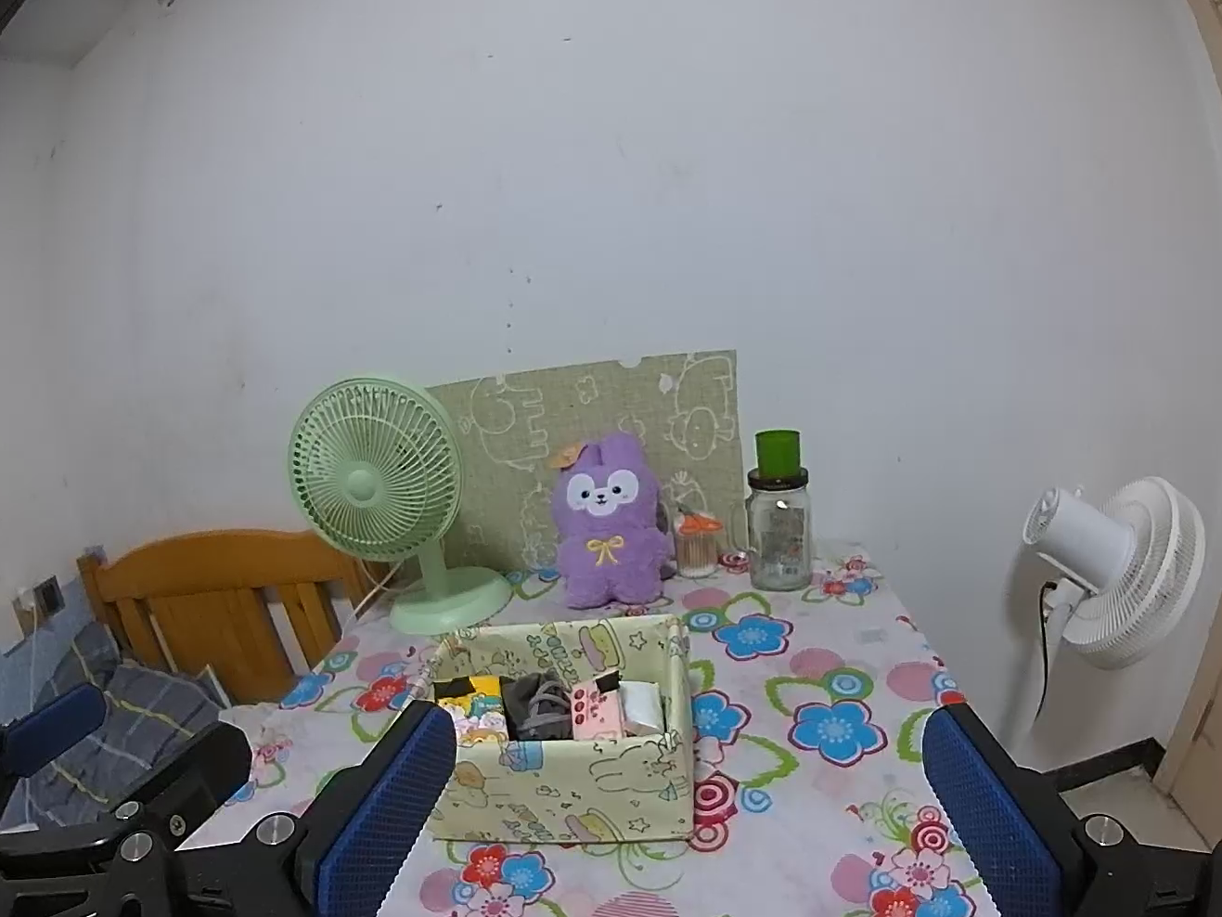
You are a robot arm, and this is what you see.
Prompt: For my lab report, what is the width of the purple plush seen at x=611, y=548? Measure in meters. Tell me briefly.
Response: The purple plush seen at x=611, y=548 measures 0.121 m across.

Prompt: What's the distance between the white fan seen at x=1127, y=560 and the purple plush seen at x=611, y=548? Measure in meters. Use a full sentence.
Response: distance from the white fan seen at x=1127, y=560 to the purple plush seen at x=611, y=548 is roughly 0.690 m

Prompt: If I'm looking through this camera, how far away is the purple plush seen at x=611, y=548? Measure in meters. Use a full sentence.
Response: In camera coordinates, the purple plush seen at x=611, y=548 has a depth of 0.671 m.

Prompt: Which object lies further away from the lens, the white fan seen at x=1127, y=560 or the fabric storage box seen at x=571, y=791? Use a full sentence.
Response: As for the white fan seen at x=1127, y=560 and the fabric storage box seen at x=571, y=791, the farther away is the white fan.

